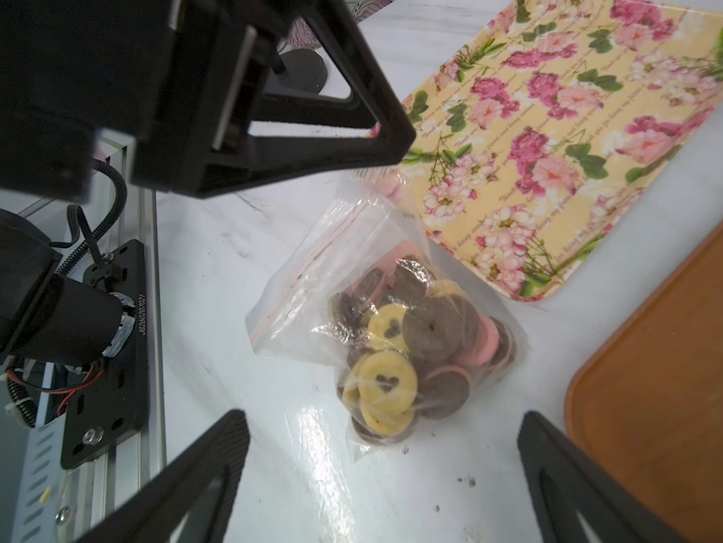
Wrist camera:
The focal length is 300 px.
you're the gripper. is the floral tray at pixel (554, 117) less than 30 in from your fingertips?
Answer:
yes
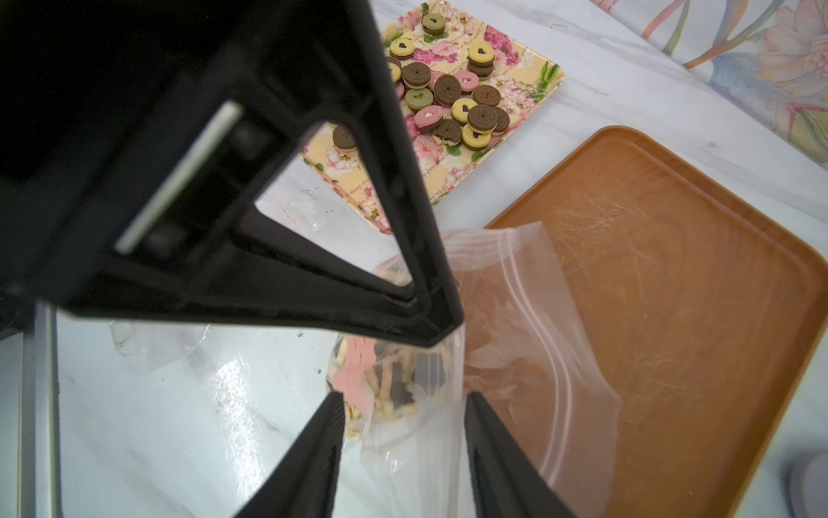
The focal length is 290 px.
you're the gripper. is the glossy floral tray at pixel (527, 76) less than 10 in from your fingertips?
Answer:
no
